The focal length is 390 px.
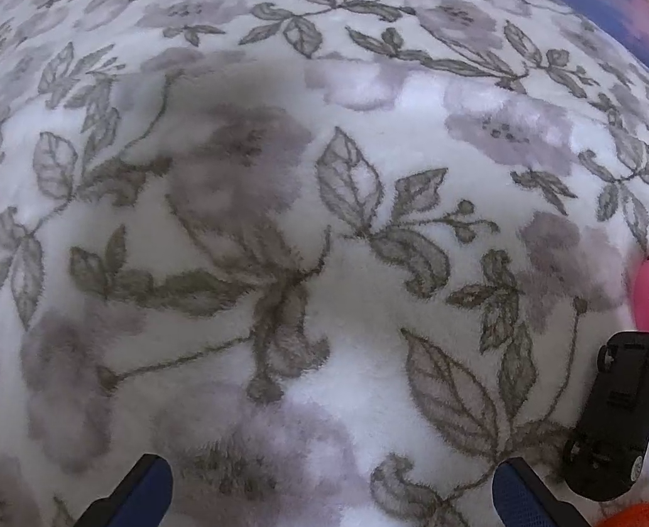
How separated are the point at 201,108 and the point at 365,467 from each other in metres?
0.168

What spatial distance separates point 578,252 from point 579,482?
103 millimetres

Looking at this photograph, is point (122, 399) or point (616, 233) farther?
point (616, 233)

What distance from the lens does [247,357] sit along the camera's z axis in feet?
0.424

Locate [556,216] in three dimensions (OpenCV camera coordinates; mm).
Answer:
(109, -28, 160)

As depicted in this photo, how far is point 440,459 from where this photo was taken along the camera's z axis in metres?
0.120

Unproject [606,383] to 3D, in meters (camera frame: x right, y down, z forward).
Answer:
(0.118, 0.043, 0.123)

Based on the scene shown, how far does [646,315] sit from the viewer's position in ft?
0.455

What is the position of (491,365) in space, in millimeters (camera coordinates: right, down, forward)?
(64, 37, 133)

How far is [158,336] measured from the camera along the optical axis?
13.0cm

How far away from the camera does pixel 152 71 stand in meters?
0.166

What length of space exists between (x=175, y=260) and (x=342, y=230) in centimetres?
6.5

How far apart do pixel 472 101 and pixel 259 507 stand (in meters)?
0.200

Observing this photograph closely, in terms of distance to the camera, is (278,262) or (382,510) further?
(278,262)

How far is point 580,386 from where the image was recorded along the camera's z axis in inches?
5.20

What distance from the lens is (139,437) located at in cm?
11.6

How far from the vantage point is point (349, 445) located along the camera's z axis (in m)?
0.121

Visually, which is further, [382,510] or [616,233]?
[616,233]

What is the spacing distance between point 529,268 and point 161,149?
168 millimetres

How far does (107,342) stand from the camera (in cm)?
12.8

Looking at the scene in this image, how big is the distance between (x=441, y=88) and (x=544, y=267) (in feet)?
0.316
